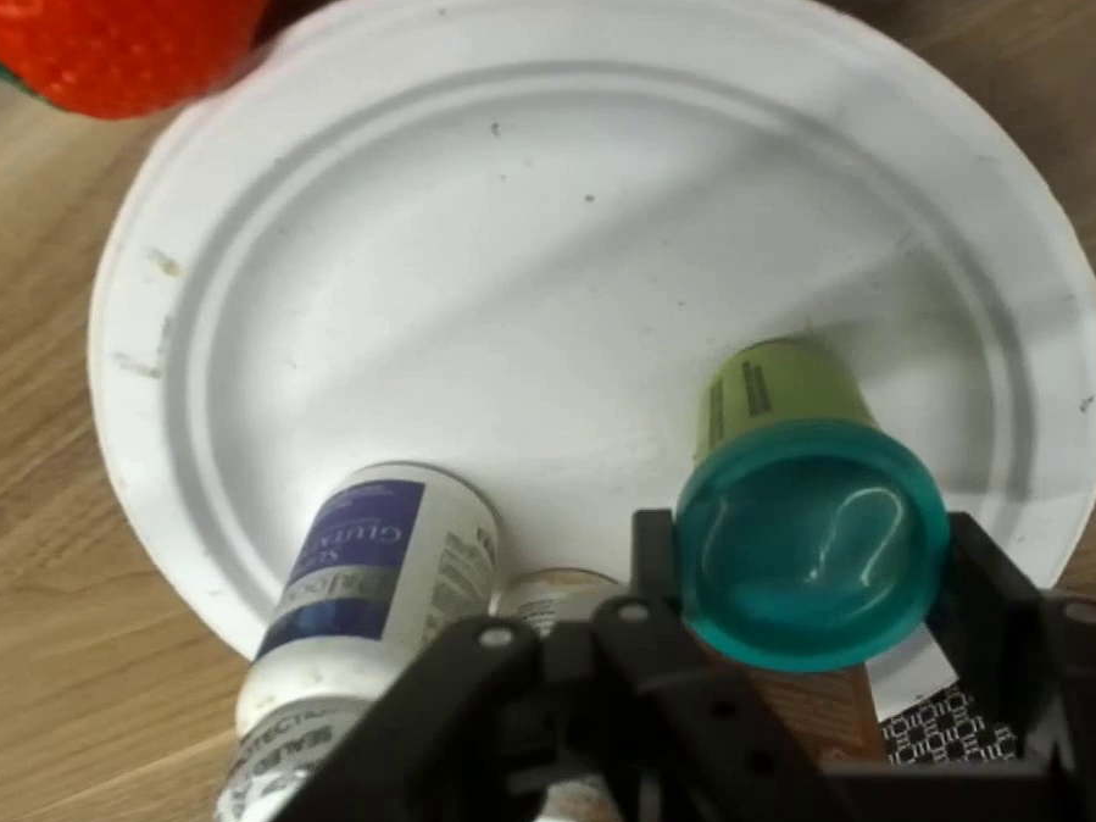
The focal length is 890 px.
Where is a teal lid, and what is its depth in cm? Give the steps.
Location: (816, 543)
Opposite edges: (813, 420), (813, 670)
Apparent size = 670 - 420 = 250 px
Actual size ≈ 4.6 cm
Distance from the camera = focal length · actual size / apparent size = 890 · 4.6 / 250 = 16.4 cm
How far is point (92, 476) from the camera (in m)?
0.227
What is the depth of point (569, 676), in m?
0.118
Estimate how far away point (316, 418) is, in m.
0.209
